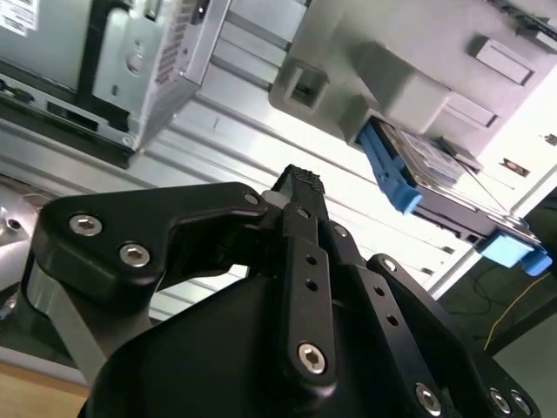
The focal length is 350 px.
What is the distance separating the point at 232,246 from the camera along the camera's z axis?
4.20 inches

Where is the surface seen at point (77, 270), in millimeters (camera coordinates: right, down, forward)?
(-38, 12, 66)

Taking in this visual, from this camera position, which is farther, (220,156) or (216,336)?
(220,156)

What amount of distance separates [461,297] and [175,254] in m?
1.750

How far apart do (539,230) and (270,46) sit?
1468mm

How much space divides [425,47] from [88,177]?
1.220ft

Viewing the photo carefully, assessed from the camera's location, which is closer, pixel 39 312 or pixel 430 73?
pixel 39 312

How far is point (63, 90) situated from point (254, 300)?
0.165 metres

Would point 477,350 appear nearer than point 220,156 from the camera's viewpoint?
Yes

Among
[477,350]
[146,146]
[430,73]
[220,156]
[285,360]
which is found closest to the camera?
[285,360]

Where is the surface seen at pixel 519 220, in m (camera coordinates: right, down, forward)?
(0.169, 0.009, 0.238)

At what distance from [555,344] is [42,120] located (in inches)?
80.44

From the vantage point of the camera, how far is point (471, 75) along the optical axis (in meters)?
0.308

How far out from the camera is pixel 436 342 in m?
0.095

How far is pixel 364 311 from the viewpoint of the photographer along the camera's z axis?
87 mm

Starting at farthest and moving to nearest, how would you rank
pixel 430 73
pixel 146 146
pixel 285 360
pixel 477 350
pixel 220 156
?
1. pixel 220 156
2. pixel 430 73
3. pixel 146 146
4. pixel 477 350
5. pixel 285 360

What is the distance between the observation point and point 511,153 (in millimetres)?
357

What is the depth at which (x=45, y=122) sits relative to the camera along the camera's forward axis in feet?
0.582

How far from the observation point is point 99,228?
0.072 metres

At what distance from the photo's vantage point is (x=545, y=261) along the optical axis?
0.219 metres

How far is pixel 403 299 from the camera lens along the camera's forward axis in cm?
10.6

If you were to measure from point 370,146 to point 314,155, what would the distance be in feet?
0.314

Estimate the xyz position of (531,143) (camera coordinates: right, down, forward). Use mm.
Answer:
(261, -66, 350)
